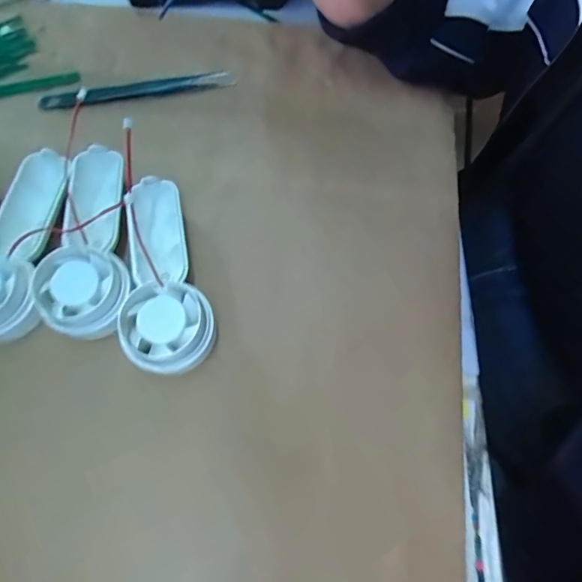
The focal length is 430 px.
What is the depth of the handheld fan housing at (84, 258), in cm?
23.6
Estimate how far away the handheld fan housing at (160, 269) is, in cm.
23.6
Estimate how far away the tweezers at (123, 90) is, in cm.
28.3
